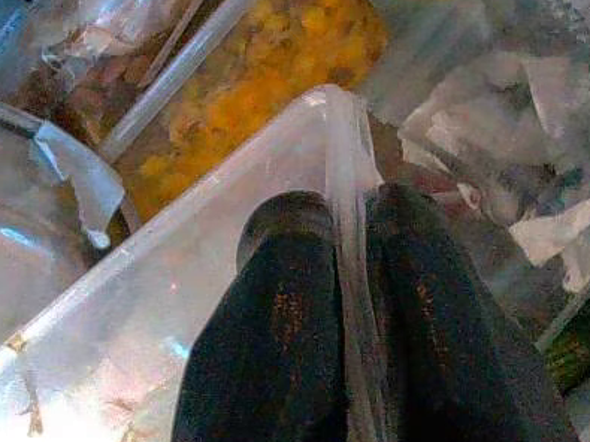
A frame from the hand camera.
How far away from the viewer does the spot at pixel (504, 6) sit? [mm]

Estimated at 283mm.

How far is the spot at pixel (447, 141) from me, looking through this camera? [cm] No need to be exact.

The depth is 28cm.

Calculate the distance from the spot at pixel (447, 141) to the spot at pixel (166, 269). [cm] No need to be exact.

It comes to 16cm.

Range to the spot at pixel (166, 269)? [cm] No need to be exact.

Close to 18cm.

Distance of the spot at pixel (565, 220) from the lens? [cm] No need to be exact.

About 24cm.

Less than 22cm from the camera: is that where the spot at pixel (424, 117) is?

no

